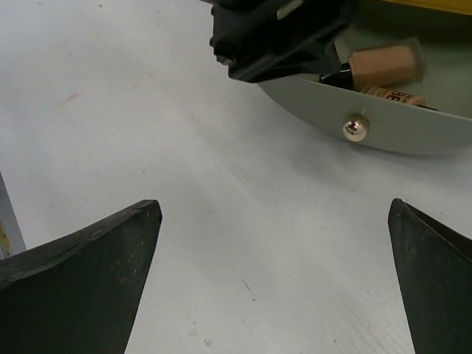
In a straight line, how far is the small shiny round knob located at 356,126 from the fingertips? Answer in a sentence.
The small shiny round knob located at 356,126 sits 19.8 centimeters from the gripper's fingertips.
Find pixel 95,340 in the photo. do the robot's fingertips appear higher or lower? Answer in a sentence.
In the photo, the robot's fingertips appear higher than pixel 95,340.
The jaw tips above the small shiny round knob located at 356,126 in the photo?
No.
